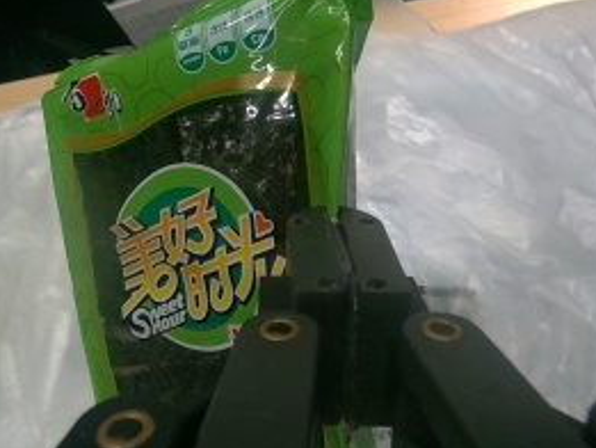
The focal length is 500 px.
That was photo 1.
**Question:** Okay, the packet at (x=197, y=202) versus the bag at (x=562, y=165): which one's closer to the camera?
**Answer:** the packet

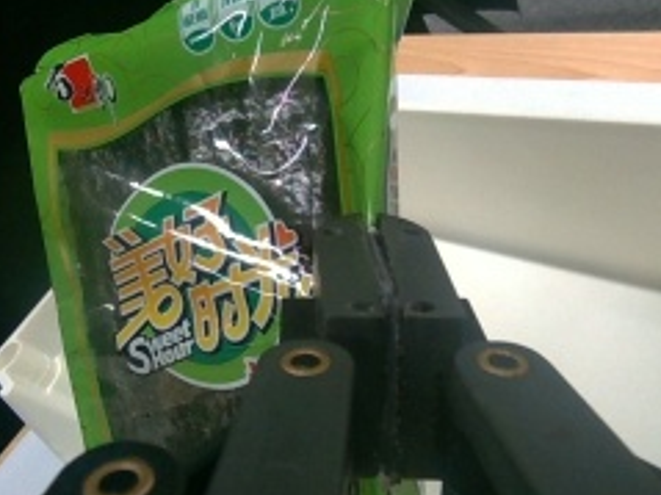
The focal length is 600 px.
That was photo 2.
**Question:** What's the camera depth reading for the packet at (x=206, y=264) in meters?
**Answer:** 0.132 m

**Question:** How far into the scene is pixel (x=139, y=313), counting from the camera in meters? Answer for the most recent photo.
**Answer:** 0.141 m

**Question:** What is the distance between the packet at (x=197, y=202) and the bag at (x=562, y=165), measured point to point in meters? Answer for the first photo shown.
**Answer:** 0.139 m

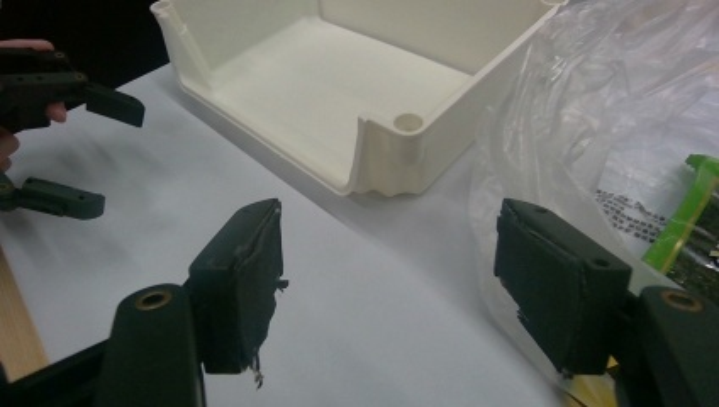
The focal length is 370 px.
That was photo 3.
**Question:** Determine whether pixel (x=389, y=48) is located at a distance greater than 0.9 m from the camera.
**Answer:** no

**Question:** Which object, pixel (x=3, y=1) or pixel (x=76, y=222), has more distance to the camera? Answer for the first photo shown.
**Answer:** pixel (x=3, y=1)

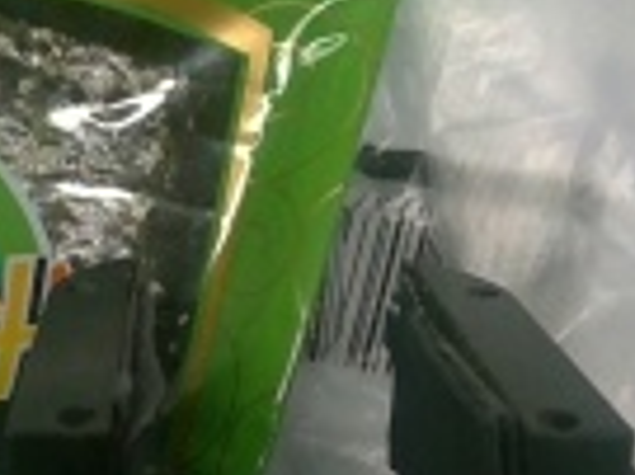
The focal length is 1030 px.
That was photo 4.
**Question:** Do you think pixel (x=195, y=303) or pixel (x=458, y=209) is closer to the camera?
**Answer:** pixel (x=195, y=303)

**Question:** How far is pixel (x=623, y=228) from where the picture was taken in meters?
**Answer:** 0.121 m

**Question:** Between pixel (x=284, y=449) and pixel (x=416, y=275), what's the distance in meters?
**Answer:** 0.025 m

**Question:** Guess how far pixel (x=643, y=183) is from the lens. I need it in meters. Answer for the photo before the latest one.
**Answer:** 0.251 m

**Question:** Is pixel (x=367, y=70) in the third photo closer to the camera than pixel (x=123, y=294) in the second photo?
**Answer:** no

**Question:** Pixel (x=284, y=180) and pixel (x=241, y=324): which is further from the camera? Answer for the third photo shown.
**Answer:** pixel (x=284, y=180)

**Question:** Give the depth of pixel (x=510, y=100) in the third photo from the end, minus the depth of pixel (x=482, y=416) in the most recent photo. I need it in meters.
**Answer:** 0.289 m

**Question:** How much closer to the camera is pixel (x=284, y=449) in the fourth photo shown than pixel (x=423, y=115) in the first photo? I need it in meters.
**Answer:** 0.114 m

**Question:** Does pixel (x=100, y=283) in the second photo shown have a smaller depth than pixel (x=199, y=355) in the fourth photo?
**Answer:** no

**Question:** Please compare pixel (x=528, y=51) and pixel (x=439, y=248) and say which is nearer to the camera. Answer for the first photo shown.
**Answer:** pixel (x=528, y=51)

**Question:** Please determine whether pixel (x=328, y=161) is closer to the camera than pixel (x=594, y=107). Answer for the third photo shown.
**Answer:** no

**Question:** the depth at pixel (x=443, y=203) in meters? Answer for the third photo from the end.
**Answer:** 0.285 m

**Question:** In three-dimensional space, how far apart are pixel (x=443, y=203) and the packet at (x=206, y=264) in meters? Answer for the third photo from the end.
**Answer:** 0.174 m

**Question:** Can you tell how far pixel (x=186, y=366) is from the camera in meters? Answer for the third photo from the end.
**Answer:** 0.135 m

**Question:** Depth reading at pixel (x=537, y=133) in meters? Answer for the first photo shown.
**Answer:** 0.198 m

